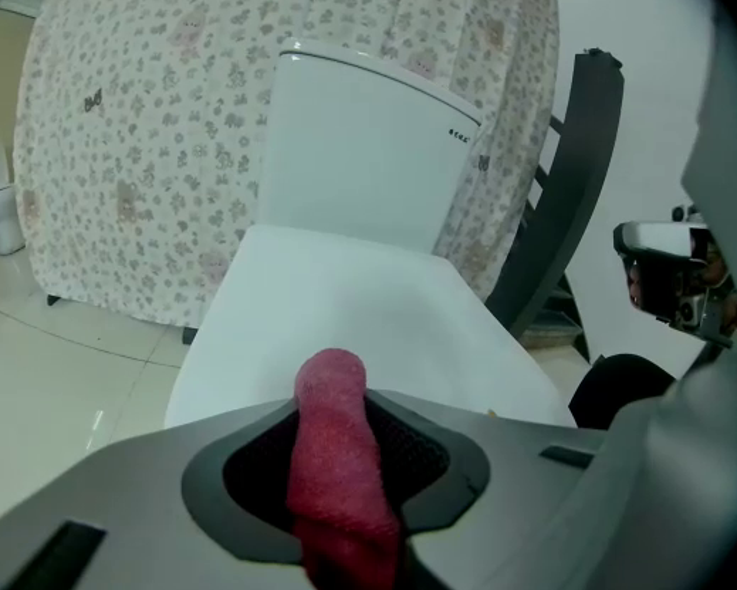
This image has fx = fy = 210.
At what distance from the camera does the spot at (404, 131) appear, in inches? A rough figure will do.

11 inches

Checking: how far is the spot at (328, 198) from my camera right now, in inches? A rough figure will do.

12 inches

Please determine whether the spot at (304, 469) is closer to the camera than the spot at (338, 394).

Yes

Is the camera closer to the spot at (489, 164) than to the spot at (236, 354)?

No

